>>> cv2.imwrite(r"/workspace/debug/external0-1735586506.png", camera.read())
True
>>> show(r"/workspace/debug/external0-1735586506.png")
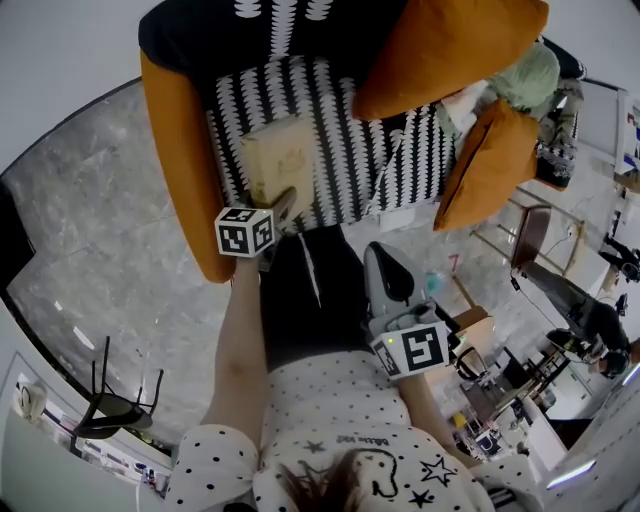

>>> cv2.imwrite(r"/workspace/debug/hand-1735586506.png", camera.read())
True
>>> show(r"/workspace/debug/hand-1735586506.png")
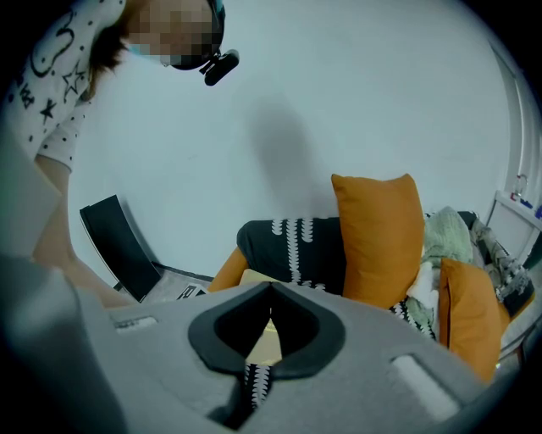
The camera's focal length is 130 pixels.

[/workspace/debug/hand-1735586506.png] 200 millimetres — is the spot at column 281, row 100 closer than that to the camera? nope
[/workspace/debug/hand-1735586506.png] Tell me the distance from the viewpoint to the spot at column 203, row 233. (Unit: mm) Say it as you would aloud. seven hundred thirty-eight millimetres
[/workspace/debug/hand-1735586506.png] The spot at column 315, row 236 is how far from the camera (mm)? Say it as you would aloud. five hundred five millimetres
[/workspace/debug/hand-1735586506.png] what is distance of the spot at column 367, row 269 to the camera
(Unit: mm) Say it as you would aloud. three hundred eight millimetres
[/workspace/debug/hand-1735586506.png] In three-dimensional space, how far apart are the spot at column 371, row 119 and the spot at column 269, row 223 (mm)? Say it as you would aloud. five hundred eighty-two millimetres
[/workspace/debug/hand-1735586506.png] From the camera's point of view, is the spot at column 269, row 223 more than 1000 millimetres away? nope
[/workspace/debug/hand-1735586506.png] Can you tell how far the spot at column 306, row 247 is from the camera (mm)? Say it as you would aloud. five hundred twenty millimetres
